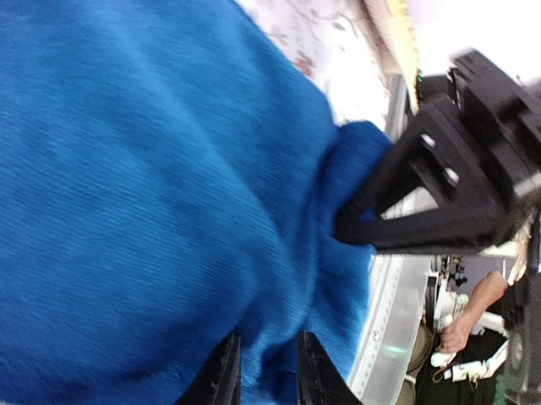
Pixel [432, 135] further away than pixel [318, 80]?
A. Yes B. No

B

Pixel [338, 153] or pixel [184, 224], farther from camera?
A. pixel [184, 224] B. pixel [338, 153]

B

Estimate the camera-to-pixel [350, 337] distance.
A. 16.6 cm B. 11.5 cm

B

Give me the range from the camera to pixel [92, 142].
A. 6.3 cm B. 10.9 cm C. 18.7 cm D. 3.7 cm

A

